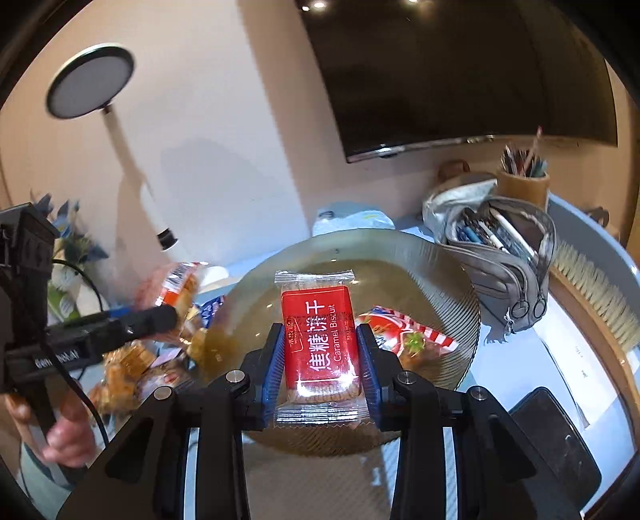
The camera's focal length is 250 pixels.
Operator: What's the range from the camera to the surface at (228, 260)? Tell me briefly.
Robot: Close to 513 mm.
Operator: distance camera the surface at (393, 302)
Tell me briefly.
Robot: Close to 280 mm.
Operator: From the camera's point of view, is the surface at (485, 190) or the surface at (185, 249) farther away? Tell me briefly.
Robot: The surface at (185, 249) is farther.
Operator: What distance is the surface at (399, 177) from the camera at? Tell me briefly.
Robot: 429 mm or so.
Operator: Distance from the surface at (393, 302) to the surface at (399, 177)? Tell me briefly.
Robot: ~269 mm
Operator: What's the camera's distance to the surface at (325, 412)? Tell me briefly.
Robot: Close to 94 mm.
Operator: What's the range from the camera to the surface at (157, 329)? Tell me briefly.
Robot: Looks like 134 mm.
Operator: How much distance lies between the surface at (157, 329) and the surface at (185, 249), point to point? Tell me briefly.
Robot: Somewhere around 410 mm.
